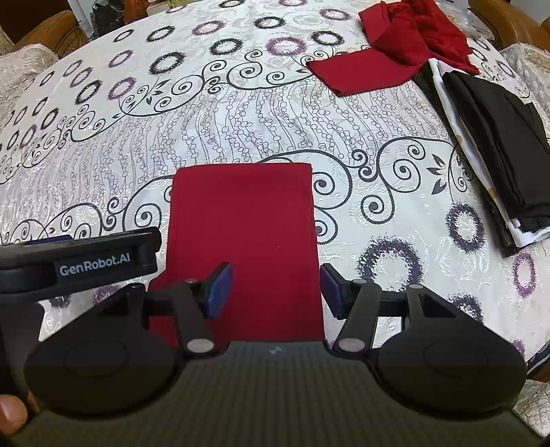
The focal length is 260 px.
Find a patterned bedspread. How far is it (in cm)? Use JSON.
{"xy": [207, 81], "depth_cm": 32.7}
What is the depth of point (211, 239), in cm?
20.8
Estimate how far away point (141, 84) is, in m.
0.342
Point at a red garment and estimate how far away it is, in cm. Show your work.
Location: (247, 216)
Opposite edges: (166, 257), (317, 249)
Span in the image = √((317 − 166)² + (257 − 249)²) = 151 px
True span ≈ 12.9 cm
Distance = focal length × true span / span in the image = 260 × 12.9 / 151 = 22.2 cm
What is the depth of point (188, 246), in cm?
20.7
